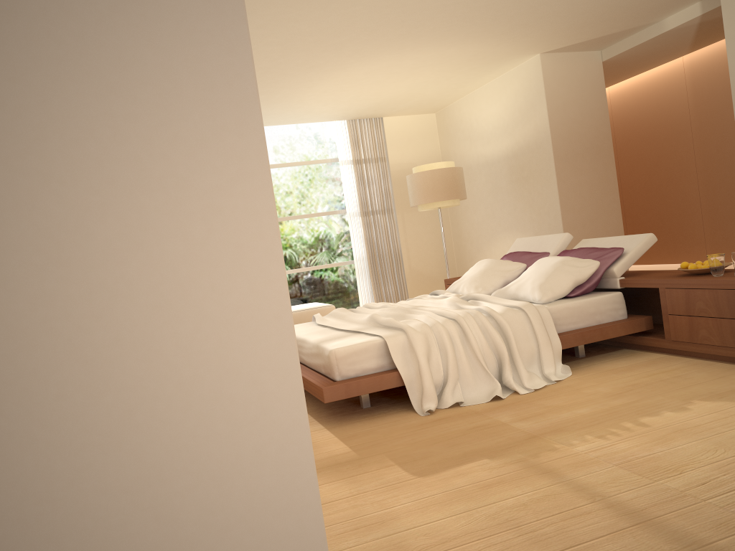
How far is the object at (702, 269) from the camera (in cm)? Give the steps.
Endpoints: (677, 270), (732, 263)
Real size: about 38.5 cm
Size in pixels = sqrt((732 - 677)^2 + (270 - 263)^2) = 55 px
Focal length: about 640 px
Depth = focal length * real size / size in pixels = 640 * 38.5 / 55 = 448.0 cm
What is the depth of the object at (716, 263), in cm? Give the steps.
Endpoints: (716, 253), (716, 277)
Real size: about 15.3 cm
Size in pixels = 277 - 253 = 24 px
Depth = focal length * real size / size in pixels = 640 * 15.3 / 24 = 408.0 cm
